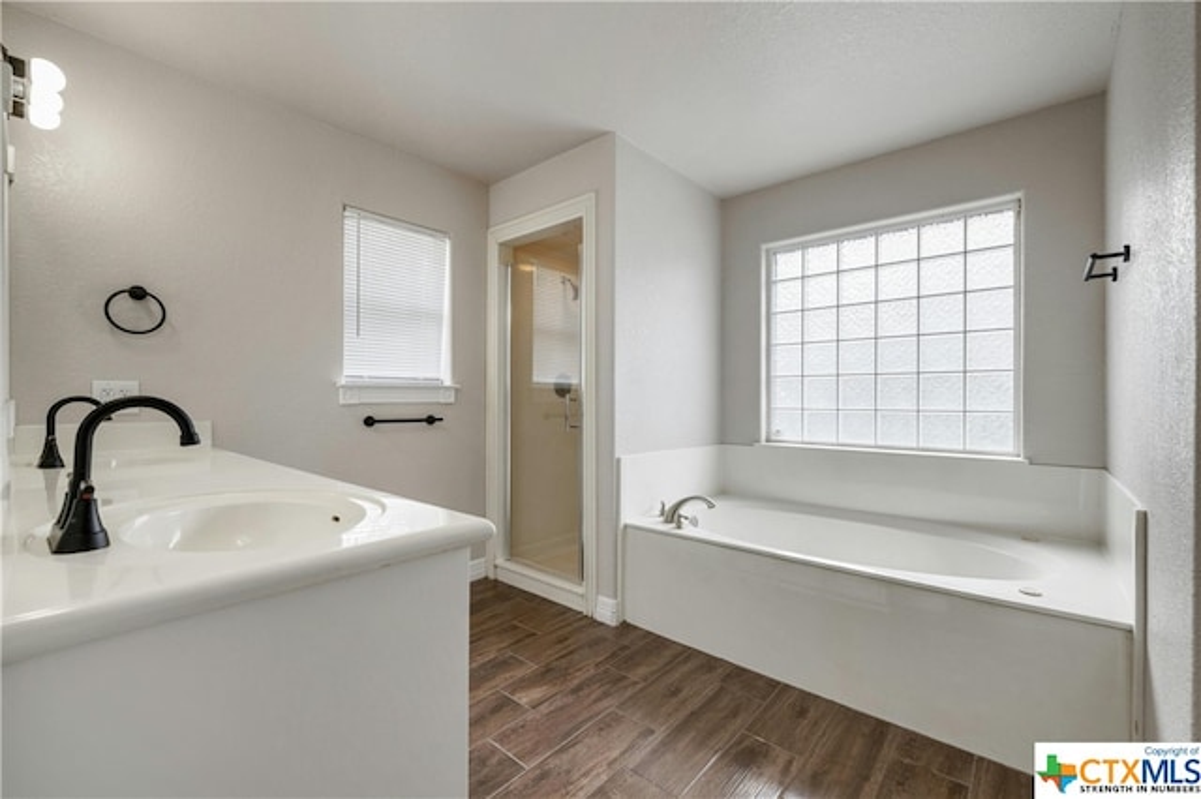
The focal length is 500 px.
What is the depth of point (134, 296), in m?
1.86
